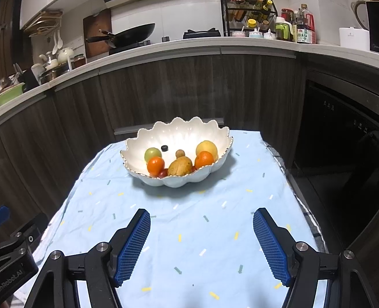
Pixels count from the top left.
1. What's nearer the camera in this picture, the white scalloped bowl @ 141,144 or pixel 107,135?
white scalloped bowl @ 141,144
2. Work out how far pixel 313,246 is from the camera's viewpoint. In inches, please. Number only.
8.1
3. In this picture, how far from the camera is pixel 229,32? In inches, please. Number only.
34.3
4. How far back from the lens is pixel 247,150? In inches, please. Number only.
18.8
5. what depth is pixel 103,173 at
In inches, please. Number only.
18.4
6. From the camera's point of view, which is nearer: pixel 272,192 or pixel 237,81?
pixel 272,192
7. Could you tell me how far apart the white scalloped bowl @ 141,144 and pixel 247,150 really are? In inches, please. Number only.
12.0
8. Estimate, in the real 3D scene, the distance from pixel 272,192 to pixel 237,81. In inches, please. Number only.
22.4
